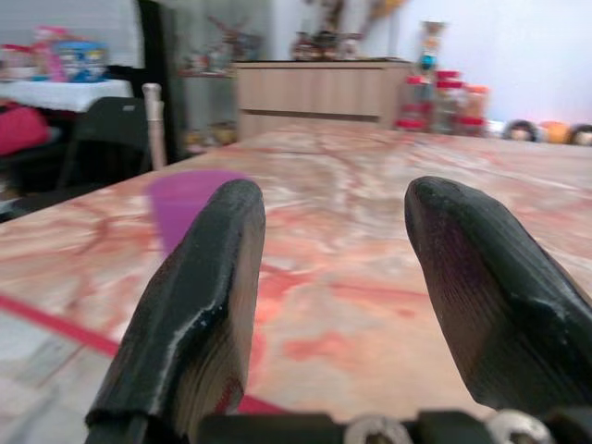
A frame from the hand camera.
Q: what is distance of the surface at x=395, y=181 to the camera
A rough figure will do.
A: ~58 centimeters.
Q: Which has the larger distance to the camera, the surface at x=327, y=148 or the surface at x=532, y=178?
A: The surface at x=327, y=148.
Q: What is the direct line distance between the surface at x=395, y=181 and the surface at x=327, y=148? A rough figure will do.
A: ~25 centimeters.
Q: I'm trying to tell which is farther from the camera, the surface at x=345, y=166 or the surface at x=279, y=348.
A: The surface at x=345, y=166.
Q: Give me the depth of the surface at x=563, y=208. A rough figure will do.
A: ~47 centimeters.
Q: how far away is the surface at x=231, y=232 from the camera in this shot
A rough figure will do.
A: ~7 centimeters.
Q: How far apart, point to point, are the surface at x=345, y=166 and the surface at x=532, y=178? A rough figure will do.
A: ~30 centimeters.
